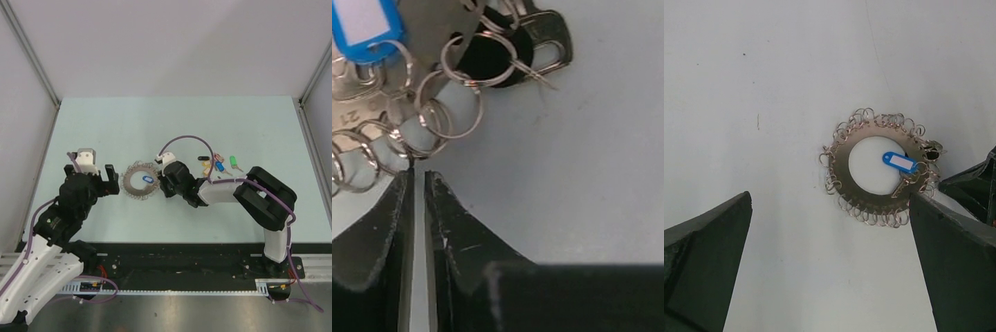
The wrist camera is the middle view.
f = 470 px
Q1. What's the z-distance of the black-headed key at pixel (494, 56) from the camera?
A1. 15.2 cm.

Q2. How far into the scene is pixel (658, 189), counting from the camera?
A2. 15.5 cm.

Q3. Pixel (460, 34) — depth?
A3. 15.0 cm.

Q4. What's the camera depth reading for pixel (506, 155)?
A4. 15.5 cm.

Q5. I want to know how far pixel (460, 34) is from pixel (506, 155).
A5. 4.2 cm.

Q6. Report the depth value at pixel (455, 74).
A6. 15.0 cm.

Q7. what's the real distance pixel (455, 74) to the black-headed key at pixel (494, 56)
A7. 1.4 cm.

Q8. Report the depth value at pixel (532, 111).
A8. 15.4 cm.

